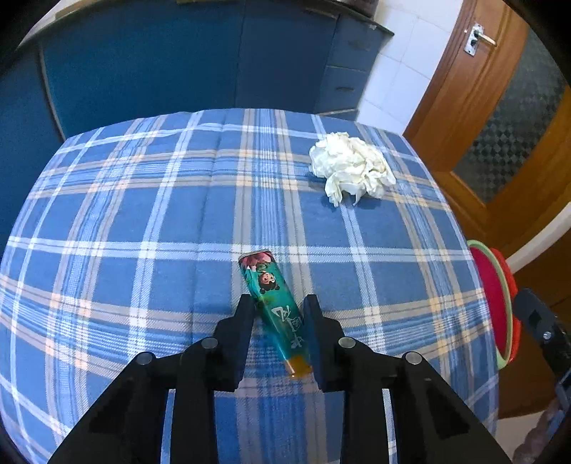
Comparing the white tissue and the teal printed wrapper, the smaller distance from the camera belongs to the teal printed wrapper.
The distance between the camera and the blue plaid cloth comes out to 14 centimeters.
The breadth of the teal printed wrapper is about 2 centimeters.
